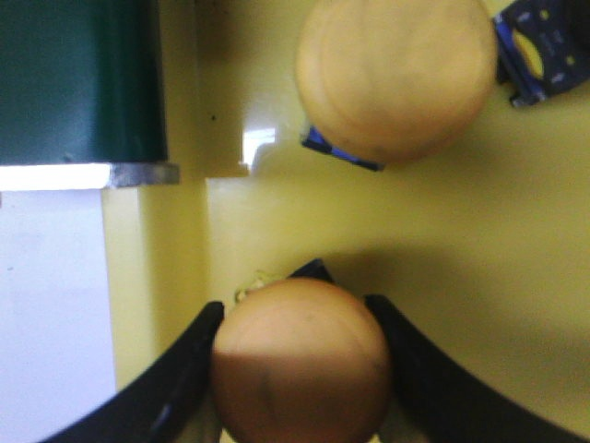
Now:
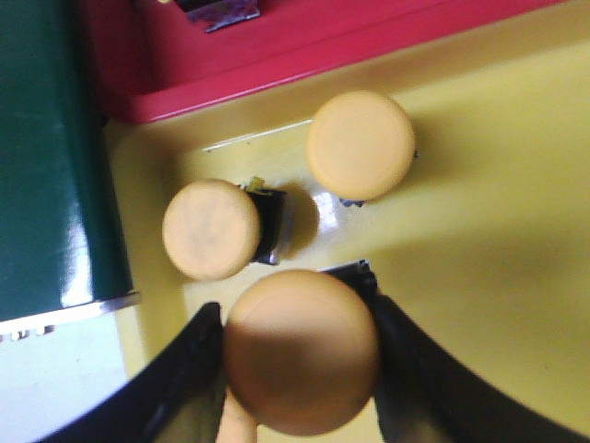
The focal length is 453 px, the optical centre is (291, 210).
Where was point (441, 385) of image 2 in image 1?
on the gripper
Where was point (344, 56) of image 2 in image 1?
out of view
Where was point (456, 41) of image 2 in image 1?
out of view
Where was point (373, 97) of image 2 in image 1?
out of view
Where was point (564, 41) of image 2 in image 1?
out of view
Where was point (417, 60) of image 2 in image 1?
out of view
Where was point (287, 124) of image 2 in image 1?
out of view
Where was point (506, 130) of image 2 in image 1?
out of view
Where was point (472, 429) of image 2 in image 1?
on the gripper
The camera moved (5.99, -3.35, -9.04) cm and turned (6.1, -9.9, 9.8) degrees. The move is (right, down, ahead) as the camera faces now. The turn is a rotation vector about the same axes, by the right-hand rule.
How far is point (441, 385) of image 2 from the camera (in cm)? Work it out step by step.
Match in image 1: it moves with the camera, so can't triangulate
Depth by eye ≈ 7.5 cm
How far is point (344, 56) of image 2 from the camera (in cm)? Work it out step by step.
Match in image 1: out of view, so can't triangulate
Depth by eye ≈ 21.0 cm
